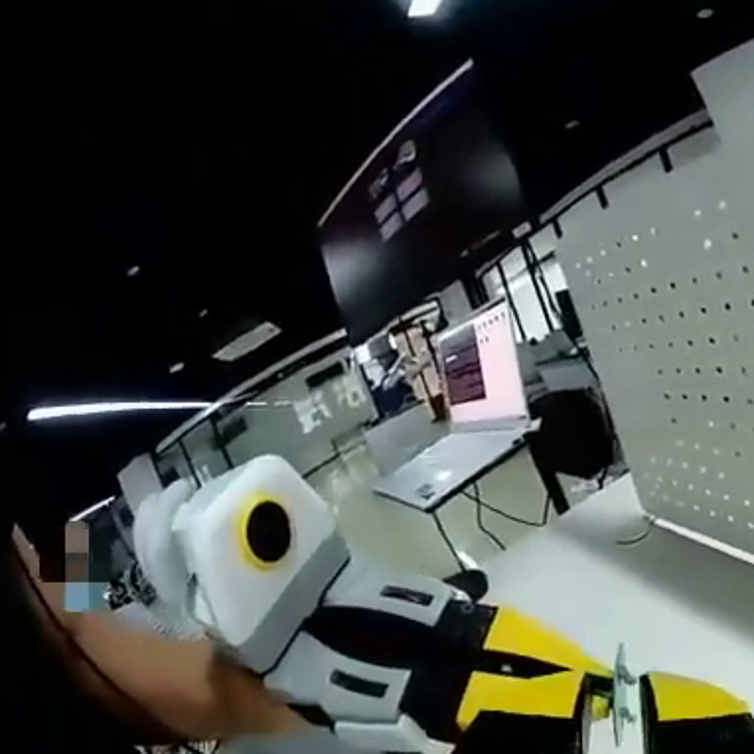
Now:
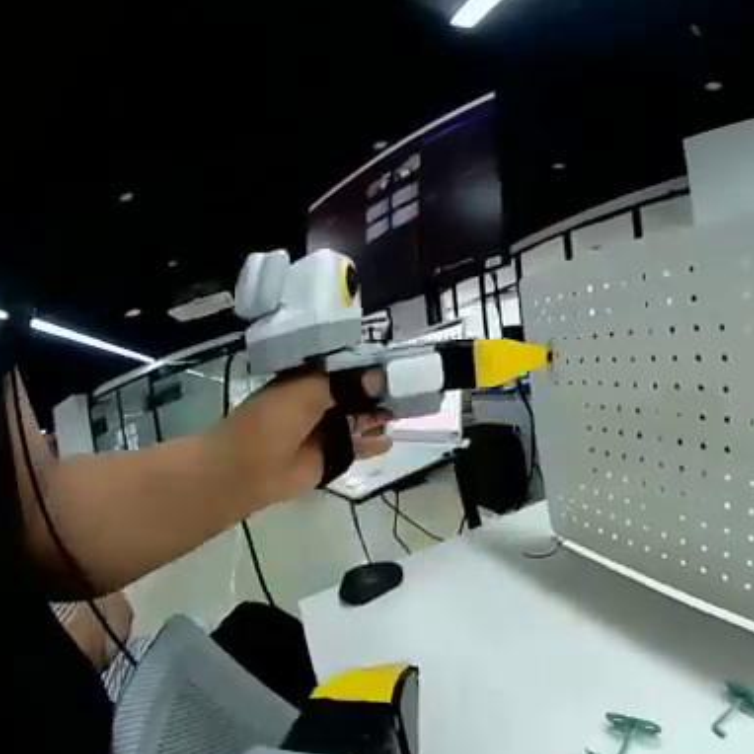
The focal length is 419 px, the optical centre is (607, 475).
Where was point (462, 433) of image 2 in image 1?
[530, 414]
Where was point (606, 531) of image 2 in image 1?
[703, 508]
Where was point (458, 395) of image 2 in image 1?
[518, 375]
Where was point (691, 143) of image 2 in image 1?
[700, 73]
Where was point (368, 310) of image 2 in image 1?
[404, 309]
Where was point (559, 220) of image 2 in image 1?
[585, 178]
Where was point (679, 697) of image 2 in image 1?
out of view
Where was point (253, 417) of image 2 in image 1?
hidden
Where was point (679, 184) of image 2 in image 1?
[699, 118]
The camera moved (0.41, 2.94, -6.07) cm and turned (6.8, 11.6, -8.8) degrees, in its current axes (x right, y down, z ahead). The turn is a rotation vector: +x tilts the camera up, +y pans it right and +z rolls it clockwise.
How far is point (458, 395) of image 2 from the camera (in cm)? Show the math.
Same point in image 1: (518, 375)
Lens distortion: too large to triangulate
Depth ≈ 74.8 cm
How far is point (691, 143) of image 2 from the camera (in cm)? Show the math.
Same point in image 1: (700, 73)
Lens distortion: too large to triangulate
Depth ≈ 236.0 cm
